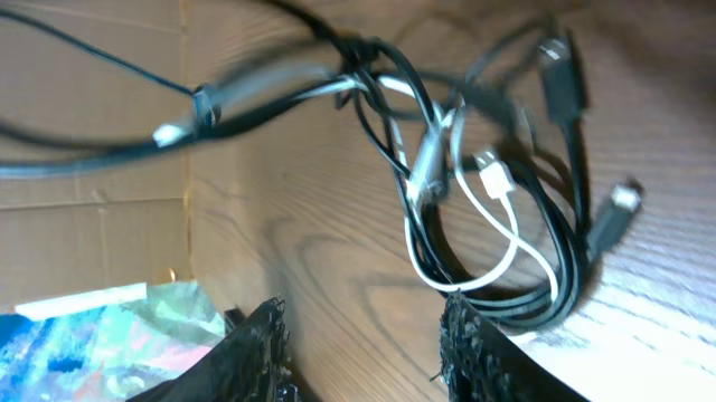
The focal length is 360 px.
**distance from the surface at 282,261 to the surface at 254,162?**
About 15 cm.

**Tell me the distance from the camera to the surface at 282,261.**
That's 45 cm.

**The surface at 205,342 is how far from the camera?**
It's 97 cm away.

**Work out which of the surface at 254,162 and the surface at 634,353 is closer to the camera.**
Looks like the surface at 634,353.

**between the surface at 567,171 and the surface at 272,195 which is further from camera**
the surface at 272,195

